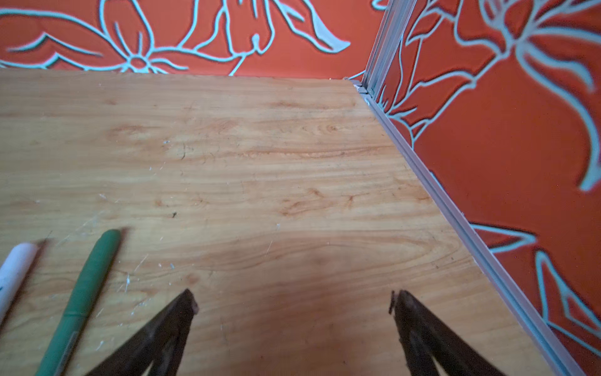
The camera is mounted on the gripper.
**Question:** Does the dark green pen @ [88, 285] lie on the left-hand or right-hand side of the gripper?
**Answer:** Left.

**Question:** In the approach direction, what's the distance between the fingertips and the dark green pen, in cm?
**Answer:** About 4.2 cm.

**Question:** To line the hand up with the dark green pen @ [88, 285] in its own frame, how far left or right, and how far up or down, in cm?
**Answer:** Left by 14.3 cm, down by 4.0 cm.

